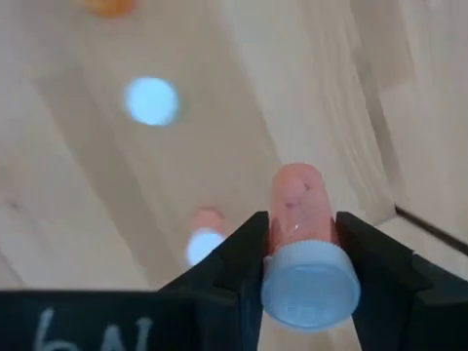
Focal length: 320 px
To grasp the white cap @ [312, 286], the gripper must open about 2.4 cm.
The white cap @ [312, 286] sits 7.8 cm from the camera.
